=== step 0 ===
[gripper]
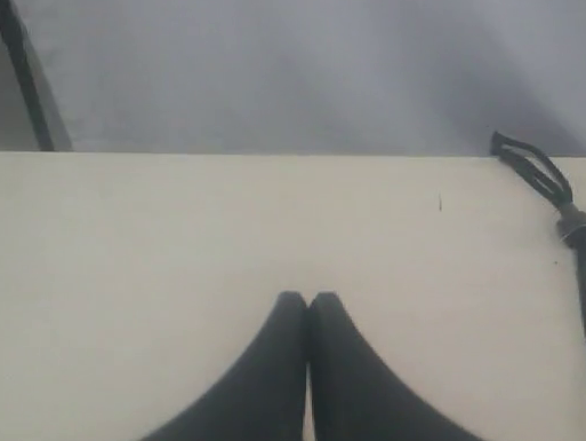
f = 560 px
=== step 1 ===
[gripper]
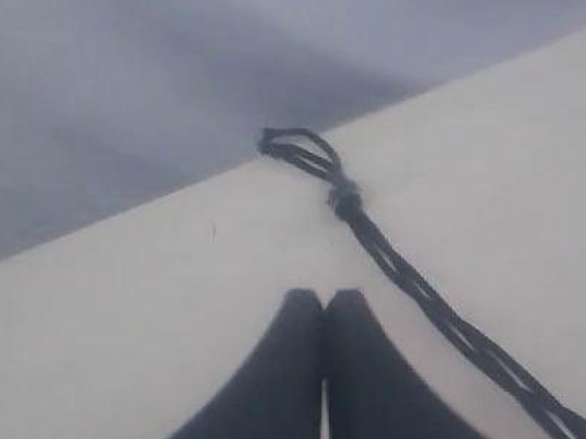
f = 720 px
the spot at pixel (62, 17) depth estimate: 90.1 cm.
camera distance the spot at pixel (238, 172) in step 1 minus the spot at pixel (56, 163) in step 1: -26.2 cm.
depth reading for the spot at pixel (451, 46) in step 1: 108.0 cm.
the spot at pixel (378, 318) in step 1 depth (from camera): 55.0 cm.
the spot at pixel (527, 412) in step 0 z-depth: 40.2 cm.
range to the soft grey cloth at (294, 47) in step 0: 84.9 cm.
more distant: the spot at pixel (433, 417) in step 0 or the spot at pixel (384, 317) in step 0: The spot at pixel (384, 317) in step 0.
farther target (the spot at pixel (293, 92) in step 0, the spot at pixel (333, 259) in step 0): The spot at pixel (293, 92) in step 0.
